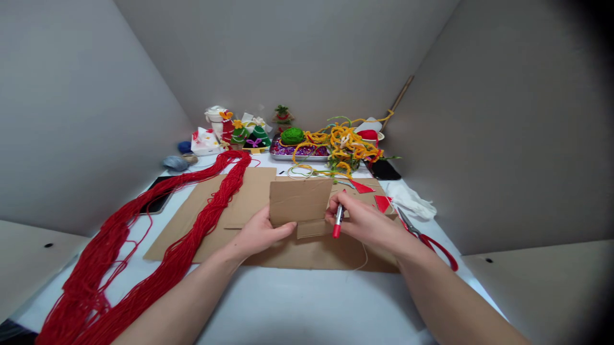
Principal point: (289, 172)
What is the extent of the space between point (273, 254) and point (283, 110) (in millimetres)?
567

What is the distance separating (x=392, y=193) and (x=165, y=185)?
0.639 metres

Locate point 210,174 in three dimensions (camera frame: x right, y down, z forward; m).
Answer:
(-0.246, 0.007, 0.467)

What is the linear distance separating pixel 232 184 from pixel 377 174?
1.483 ft

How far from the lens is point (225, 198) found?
37.9cm

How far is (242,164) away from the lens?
50.7 centimetres

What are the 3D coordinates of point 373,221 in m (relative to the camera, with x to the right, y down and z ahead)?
(0.115, 0.089, 0.203)

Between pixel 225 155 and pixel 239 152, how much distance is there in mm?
49

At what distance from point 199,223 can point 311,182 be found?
0.895 feet

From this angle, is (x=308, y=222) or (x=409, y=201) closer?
(x=308, y=222)

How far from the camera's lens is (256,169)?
49.3 cm

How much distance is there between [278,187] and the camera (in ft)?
0.733

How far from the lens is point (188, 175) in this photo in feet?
1.477

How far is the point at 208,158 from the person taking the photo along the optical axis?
0.564 metres

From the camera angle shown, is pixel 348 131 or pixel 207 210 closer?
pixel 207 210

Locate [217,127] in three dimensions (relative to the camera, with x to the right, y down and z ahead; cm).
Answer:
(-26.7, -22.5, 55.6)

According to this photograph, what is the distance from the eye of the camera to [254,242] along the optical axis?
22.3 cm

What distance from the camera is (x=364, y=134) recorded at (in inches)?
20.87

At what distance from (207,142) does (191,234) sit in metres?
0.414

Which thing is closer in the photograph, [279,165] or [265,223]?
[265,223]

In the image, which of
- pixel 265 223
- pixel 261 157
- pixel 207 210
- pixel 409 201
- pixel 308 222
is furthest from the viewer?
pixel 261 157

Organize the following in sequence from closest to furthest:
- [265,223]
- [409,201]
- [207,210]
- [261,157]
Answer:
[265,223] → [207,210] → [409,201] → [261,157]

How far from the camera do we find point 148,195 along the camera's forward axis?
1.275ft
